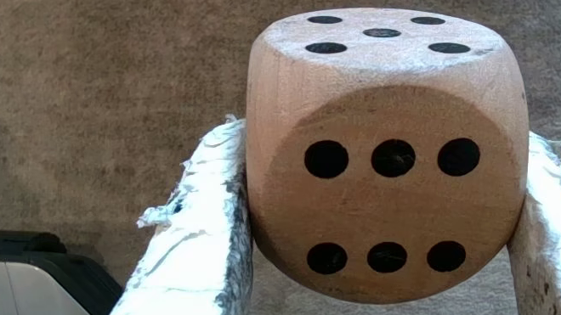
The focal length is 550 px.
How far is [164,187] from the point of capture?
2.206 feet

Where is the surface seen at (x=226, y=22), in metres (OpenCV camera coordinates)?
(-0.064, -0.164, 0.685)

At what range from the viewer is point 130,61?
692 mm

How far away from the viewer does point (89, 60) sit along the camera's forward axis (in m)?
0.698

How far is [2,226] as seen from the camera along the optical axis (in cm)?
69.0

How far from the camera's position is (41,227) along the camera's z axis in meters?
0.685

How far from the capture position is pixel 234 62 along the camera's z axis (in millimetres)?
679

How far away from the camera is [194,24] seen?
0.689m

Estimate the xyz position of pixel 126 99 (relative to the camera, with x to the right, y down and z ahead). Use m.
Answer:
(-0.185, -0.069, 0.689)

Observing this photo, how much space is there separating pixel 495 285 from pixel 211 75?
424 millimetres

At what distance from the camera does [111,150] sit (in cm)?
68.5

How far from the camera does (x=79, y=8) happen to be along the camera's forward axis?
70.5 centimetres

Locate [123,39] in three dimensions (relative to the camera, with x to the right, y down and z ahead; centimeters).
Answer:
(-18.9, -14.3, 69.6)

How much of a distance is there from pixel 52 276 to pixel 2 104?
0.368 metres

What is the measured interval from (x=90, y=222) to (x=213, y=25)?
281mm
